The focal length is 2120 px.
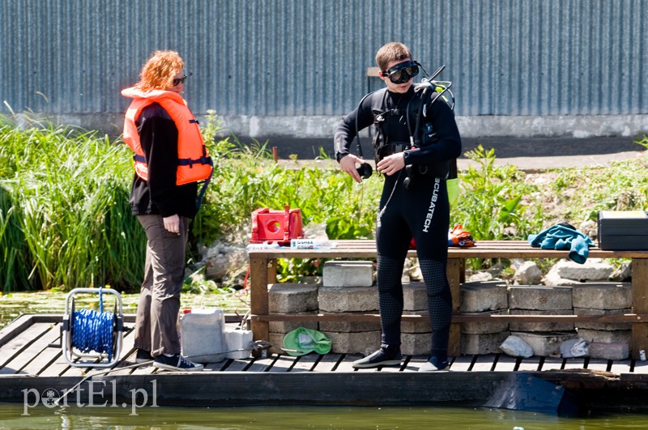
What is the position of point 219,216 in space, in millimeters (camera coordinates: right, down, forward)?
(-1115, 17, 22531)

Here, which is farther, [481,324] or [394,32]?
[394,32]

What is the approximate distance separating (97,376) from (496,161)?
12.8m

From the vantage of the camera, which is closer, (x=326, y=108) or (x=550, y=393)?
(x=550, y=393)

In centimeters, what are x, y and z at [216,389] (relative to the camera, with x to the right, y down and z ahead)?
(-67, 109, 1322)

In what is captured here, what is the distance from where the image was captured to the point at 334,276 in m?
14.5

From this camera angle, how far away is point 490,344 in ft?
47.0

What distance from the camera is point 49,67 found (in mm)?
29078

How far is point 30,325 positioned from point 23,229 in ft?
16.3

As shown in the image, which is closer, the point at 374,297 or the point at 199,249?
the point at 374,297

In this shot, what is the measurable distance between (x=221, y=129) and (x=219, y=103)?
16.7 inches

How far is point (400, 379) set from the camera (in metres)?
13.1

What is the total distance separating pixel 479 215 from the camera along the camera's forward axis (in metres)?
20.7

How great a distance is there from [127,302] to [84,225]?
67.3 inches

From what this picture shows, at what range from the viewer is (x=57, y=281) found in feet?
69.6

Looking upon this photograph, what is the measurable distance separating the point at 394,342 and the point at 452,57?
14.8 metres

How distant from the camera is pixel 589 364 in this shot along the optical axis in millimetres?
13844

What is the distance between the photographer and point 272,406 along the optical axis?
1327 centimetres

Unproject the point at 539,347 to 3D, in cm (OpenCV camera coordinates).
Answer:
(145, 89, 1425)

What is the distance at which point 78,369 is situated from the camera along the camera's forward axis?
1377cm

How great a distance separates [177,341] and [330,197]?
8123 millimetres

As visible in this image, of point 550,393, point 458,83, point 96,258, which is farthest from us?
point 458,83

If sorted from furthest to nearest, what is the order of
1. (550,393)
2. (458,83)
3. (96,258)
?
1. (458,83)
2. (96,258)
3. (550,393)
